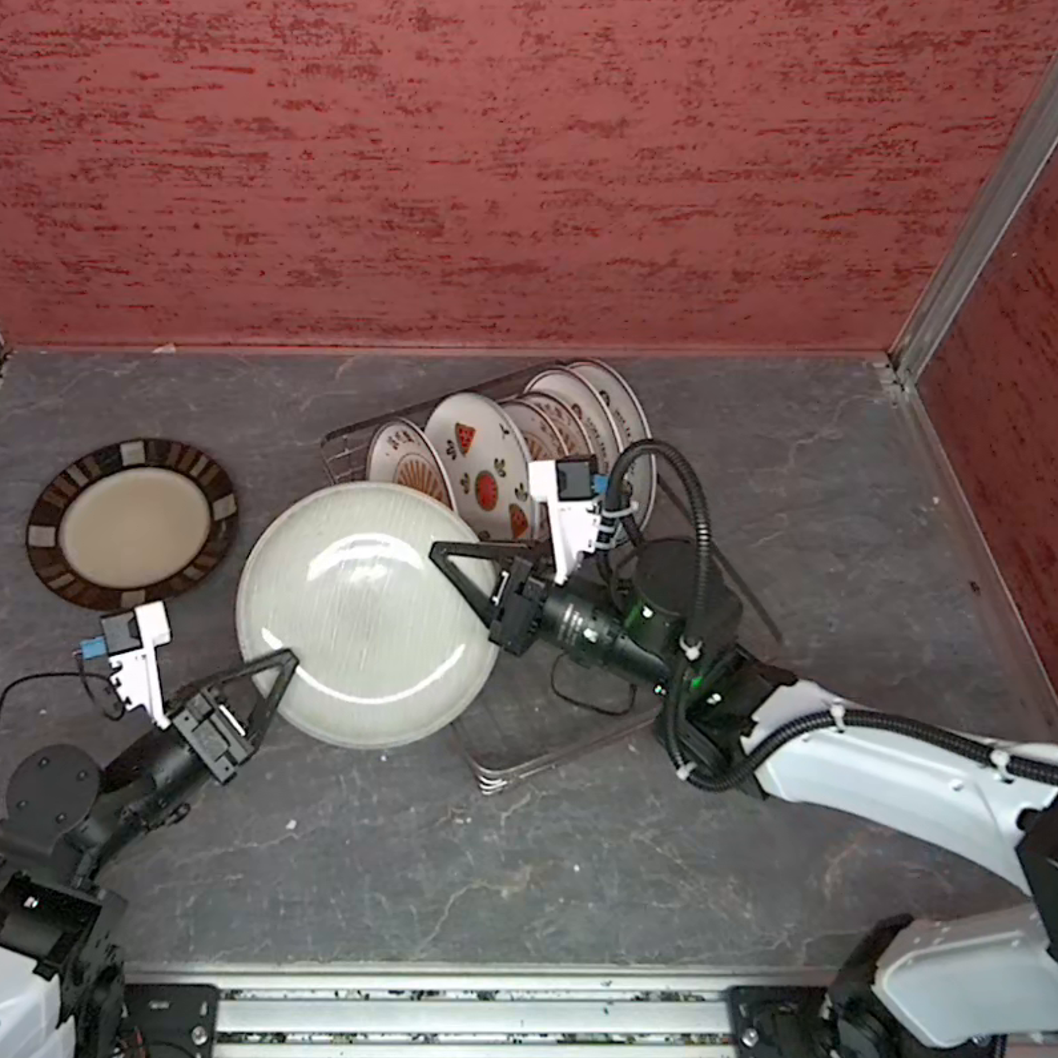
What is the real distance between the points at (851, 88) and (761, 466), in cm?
42.3
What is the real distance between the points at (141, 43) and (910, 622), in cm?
98.6
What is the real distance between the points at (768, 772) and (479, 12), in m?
0.717
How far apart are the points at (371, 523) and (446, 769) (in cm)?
28.4
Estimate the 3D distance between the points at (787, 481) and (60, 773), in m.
0.858
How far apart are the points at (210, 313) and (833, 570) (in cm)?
80.3
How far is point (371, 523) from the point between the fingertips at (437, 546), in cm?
5.5
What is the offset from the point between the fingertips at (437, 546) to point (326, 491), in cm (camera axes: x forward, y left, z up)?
-1.5, 8.6, 4.4
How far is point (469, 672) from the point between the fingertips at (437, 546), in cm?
10.1
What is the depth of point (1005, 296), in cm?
110.8
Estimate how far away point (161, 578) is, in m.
1.008
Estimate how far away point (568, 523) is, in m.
0.706
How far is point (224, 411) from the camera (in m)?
1.195
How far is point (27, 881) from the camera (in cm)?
65.6
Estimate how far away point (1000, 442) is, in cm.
111.2
